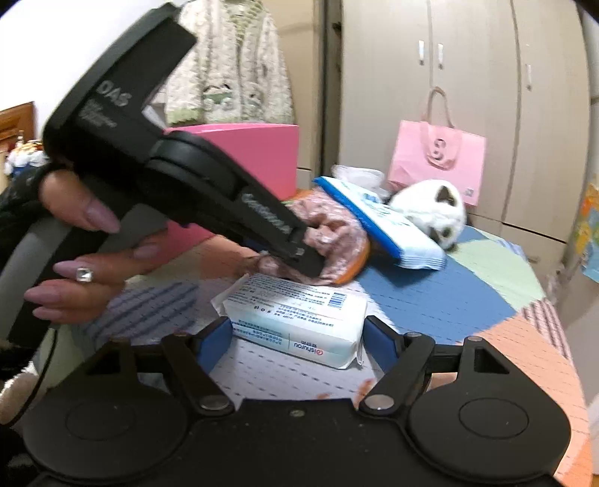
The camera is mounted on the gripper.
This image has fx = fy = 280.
1. Give the depth of the spot at (416, 249) relative to the camera. Answer in centimetres. Round it.
The spot at (416, 249) sits about 20 centimeters away.
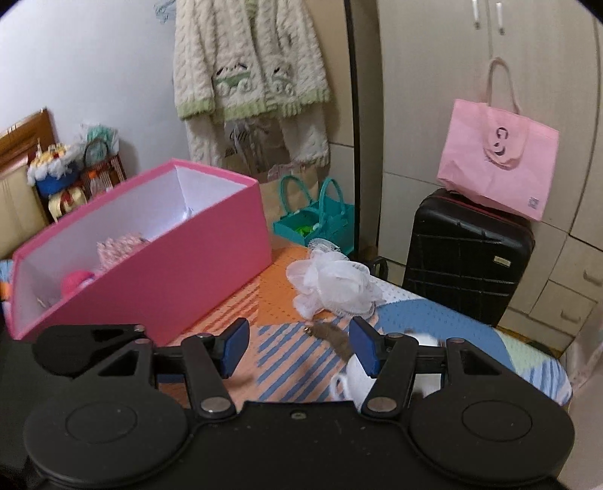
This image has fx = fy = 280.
2. Give the depth of the spot at (433, 150) relative to the camera. Answer in centimetres. Round it.
The spot at (433, 150) sits about 76 centimeters away.
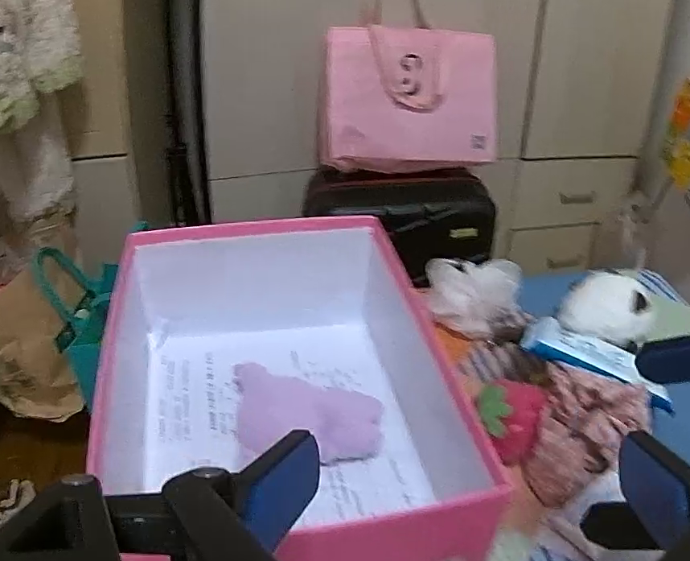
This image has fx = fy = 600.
3. Give the depth of the spot at (247, 91) relative to the camera. Answer in centimetres. Round it.
The spot at (247, 91) sits about 111 centimeters away.
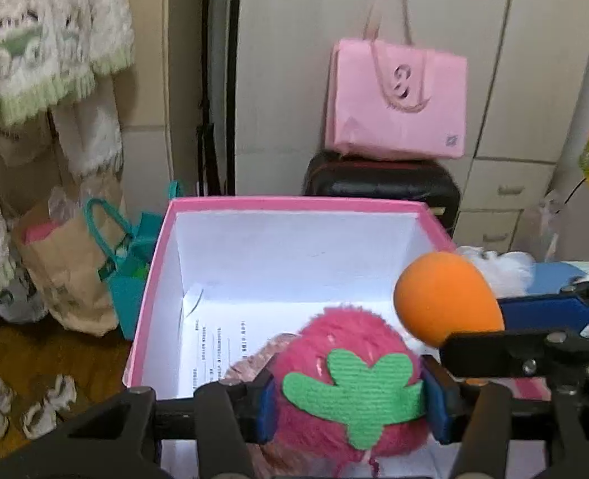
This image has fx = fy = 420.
4. Give the depth of the spot at (96, 431) relative to the camera. Answer in centimetres. Round it.
The spot at (96, 431) sits about 8 centimeters away.
